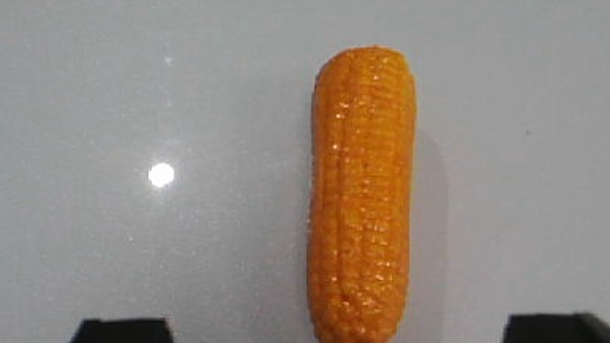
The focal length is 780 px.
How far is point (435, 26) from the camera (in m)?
0.382
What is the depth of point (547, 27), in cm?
37.7
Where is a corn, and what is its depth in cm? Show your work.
Pixel: (364, 92)
Opposite edges: (311, 208), (407, 211)
Span in pixels = √((407 − 311)² + (211 − 208)²) = 96 px
Real span ≈ 3.7 cm
Depth = focal length × real span ÷ span in pixels = 780 × 3.7 ÷ 96 = 30.1 cm
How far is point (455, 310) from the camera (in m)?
0.310
